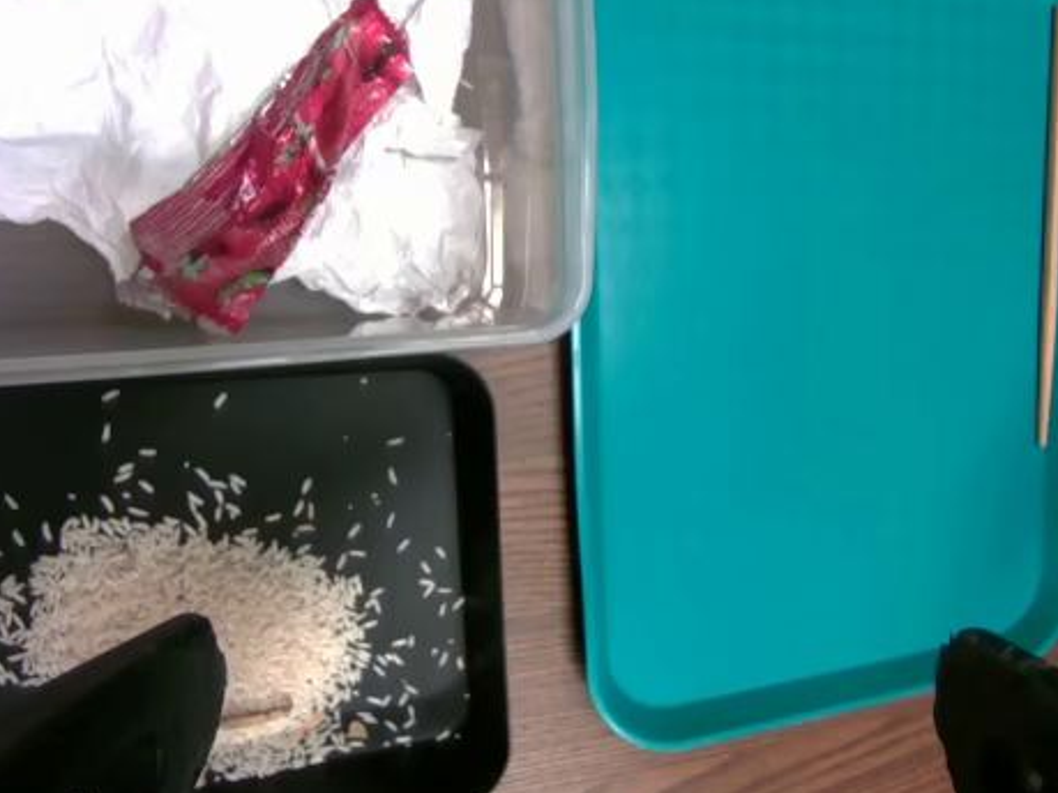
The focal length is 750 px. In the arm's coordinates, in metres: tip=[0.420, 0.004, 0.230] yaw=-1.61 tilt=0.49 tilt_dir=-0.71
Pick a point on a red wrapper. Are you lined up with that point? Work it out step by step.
Red wrapper: pixel (215, 236)
Spot straight below the gripper: (405, 427)
Offset right in the image: about -0.064 m
Offset up in the image: about 0.071 m
Image right, in the arm's axes = (cos(yaw), sin(yaw)) = (cos(-1.61), sin(-1.61)) = (-0.039, -0.999)
Image up, in the arm's axes = (-sin(yaw), cos(yaw)) = (0.999, -0.039)
Move = offset right * image right + offset up * image up = -0.064 * (-0.039, -0.999) + 0.071 * (0.999, -0.039) = (0.073, 0.061) m
Target = tip + move = (0.420, 0.004) + (0.073, 0.061) = (0.493, 0.065) m
Length of the move = sqrt(0.073^2 + 0.061^2) = 0.095 m
Lined up (within 0.02 m)? 0.095 >= 0.02, so no
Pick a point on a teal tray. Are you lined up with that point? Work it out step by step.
Teal tray: pixel (828, 508)
Spot straight below the gripper: (405, 427)
Offset right in the image: about 0.215 m
Offset up in the image: about -0.049 m
Image right, in the arm's axes = (cos(yaw), sin(yaw)) = (cos(-1.61), sin(-1.61)) = (-0.039, -0.999)
Image up, in the arm's axes = (-sin(yaw), cos(yaw)) = (0.999, -0.039)
Move = offset right * image right + offset up * image up = 0.215 * (-0.039, -0.999) + (-0.049) * (0.999, -0.039) = (-0.057, -0.213) m
Target = tip + move = (0.420, 0.004) + (-0.057, -0.213) = (0.363, -0.209) m
Length of the move = sqrt((-0.057)^2 + (-0.213)^2) = 0.220 m
Lined up (within 0.02 m)? 0.220 >= 0.02, so no
